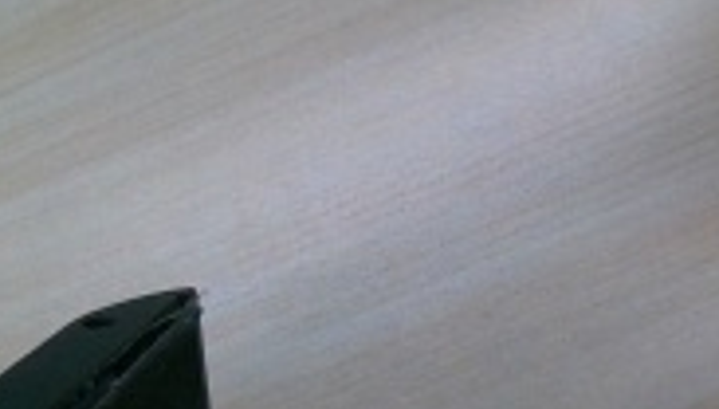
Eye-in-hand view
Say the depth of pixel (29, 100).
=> Roughly 174 mm
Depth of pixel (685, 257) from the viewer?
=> Roughly 133 mm
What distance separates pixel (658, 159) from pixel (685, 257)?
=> Roughly 18 mm
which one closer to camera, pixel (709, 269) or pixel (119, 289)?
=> Pixel (709, 269)
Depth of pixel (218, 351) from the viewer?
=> Roughly 147 mm
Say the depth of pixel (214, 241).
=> Roughly 154 mm
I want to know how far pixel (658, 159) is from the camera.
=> Roughly 140 mm
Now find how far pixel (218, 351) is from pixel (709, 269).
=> Roughly 82 mm
